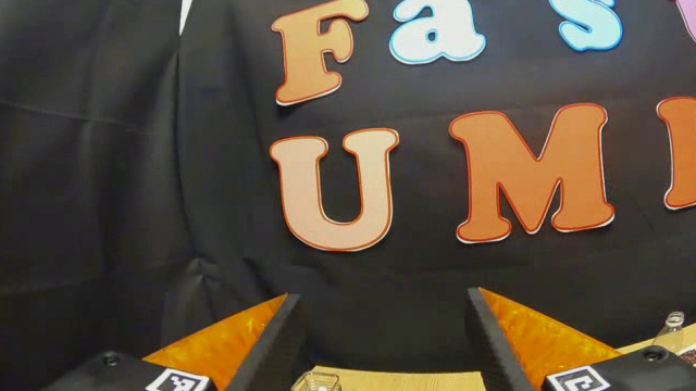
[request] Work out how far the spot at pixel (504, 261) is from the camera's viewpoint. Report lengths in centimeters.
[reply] Roughly 68.0 cm.
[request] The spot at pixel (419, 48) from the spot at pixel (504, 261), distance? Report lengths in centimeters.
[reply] Roughly 57.1 cm.
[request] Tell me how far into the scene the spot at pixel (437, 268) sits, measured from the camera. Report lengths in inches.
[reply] Roughly 28.3 in.
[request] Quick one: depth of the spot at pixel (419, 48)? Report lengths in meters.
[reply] Roughly 0.707 m.
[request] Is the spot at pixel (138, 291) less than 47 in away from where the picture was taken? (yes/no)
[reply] Yes.
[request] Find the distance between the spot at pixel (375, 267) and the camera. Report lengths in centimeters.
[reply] Roughly 75.4 cm.
